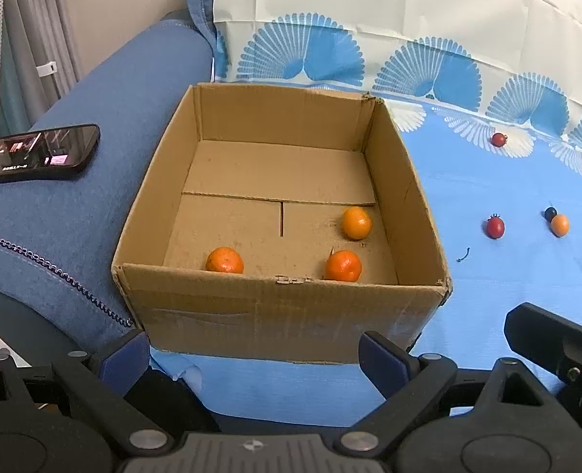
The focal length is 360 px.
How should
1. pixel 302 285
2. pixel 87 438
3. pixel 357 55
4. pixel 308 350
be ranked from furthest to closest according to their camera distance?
pixel 357 55 > pixel 308 350 > pixel 302 285 > pixel 87 438

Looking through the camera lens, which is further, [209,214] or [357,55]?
[357,55]

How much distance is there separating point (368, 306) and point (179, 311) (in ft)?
0.52

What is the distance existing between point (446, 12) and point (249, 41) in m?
0.43

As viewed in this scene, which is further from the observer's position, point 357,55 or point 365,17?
point 357,55

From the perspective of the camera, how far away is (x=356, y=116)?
1.707 feet

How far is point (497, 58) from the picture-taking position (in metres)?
0.67

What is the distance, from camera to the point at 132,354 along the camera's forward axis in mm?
113

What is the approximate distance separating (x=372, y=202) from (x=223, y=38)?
48.0cm

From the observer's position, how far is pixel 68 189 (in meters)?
0.29

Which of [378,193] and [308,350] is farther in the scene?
[378,193]

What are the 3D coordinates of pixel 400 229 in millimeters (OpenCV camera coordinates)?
(127, -9, 402)

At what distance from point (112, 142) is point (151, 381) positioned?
0.847 ft

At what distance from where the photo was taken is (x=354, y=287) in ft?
0.88

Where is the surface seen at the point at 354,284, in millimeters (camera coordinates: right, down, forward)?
(49, 36, 269)

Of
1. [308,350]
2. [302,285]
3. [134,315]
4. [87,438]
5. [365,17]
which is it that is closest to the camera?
[87,438]

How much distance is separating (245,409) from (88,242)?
21.7cm

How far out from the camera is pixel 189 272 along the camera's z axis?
264mm

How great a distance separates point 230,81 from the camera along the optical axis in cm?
71.8

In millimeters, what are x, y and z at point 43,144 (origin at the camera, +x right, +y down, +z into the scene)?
(-252, -98, 298)

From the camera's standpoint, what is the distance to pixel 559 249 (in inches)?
19.57

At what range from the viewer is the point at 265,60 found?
27.44 inches

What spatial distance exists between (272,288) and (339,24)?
24.62 inches
